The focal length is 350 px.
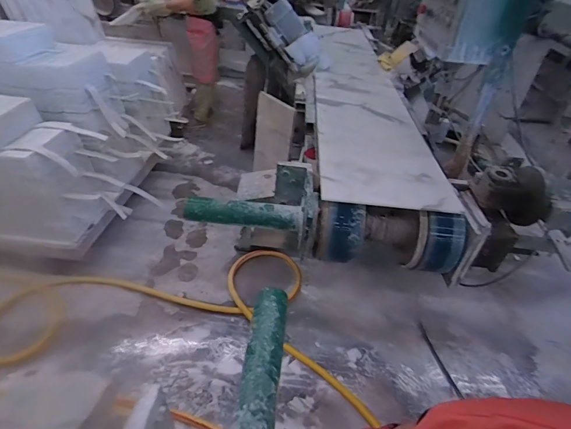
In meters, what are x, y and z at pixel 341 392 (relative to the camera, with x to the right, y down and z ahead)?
(0.222, 0.703, 1.386)

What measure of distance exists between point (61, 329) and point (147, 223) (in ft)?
2.162

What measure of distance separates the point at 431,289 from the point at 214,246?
113.6cm

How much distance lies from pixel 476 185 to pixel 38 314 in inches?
71.10

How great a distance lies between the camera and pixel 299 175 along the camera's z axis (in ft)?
4.397

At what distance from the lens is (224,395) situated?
4.429 feet

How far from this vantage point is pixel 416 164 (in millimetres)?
1355

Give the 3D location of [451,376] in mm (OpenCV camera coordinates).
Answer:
(699, 682, 1476)

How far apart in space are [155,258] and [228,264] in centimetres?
37.0

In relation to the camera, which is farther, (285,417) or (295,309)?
(295,309)

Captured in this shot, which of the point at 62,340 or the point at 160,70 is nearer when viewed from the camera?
the point at 62,340

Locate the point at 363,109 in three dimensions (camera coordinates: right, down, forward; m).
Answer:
(0.363, -0.488, 1.637)

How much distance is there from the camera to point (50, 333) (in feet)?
4.763

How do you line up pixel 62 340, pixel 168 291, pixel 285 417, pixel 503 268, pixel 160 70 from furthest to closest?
pixel 160 70 → pixel 503 268 → pixel 168 291 → pixel 62 340 → pixel 285 417

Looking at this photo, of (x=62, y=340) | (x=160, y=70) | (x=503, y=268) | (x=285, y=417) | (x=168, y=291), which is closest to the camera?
(x=285, y=417)

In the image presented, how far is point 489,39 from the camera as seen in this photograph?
40.19 inches

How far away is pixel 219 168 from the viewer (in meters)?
2.568

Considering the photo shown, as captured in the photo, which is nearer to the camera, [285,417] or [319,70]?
[285,417]

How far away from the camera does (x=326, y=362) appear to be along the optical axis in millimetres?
1467

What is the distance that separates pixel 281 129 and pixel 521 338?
1.564 m

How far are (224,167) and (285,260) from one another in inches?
40.98

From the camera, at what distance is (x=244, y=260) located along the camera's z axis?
1.839 metres

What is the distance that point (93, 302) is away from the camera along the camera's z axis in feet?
5.128
